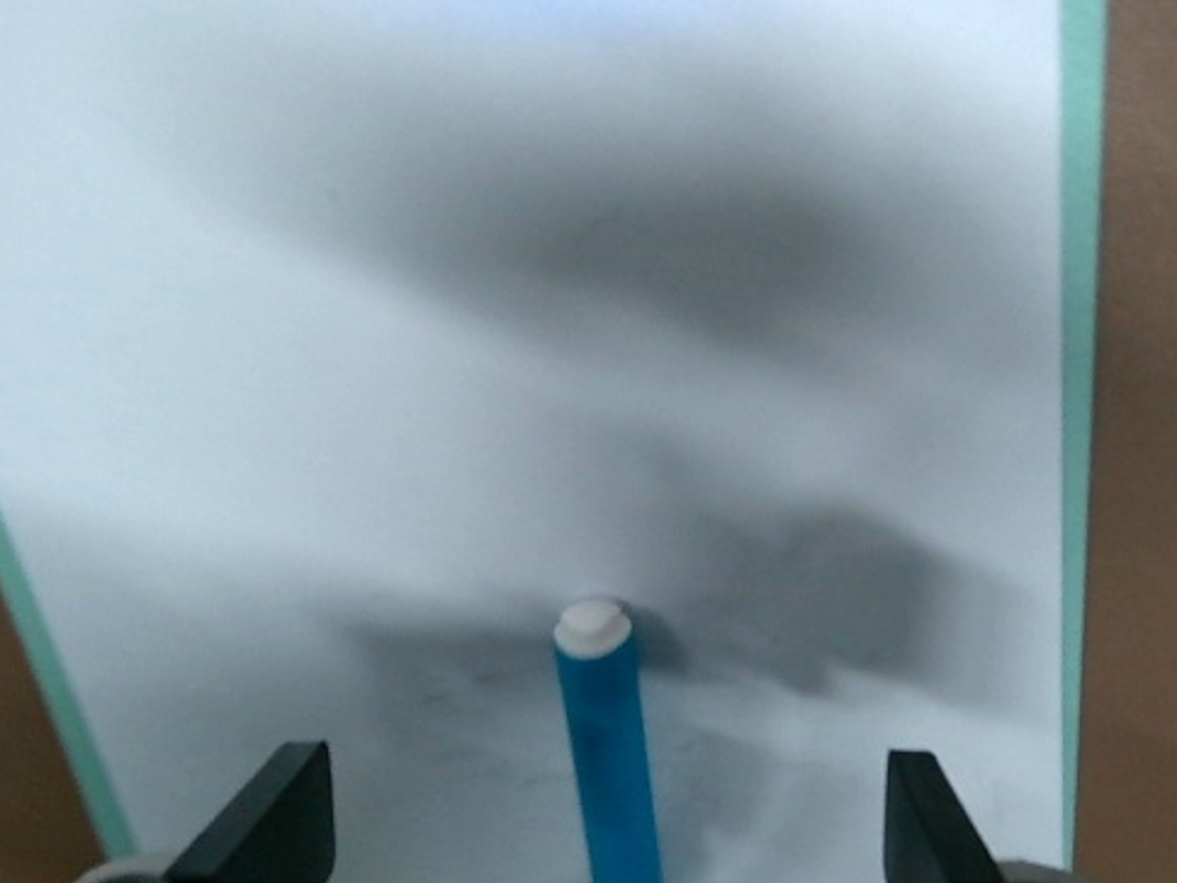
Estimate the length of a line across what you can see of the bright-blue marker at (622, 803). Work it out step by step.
Real span ≈ 1.5 cm
Edge pixels: (583, 809), (652, 800)
Span in pixels = √((652 − 583)² + (809 − 800)²) = 70 px
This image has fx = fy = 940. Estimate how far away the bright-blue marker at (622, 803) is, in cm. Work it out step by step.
Depth = focal length × real span / span in pixels = 940 × 1.5 / 70 = 20.1 cm
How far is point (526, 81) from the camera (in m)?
0.16
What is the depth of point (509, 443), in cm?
18.0
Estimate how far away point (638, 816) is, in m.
0.20
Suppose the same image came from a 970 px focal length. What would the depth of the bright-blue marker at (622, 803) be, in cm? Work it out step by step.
Depth = focal length × real span / span in pixels = 970 × 1.5 / 70 = 20.8 cm
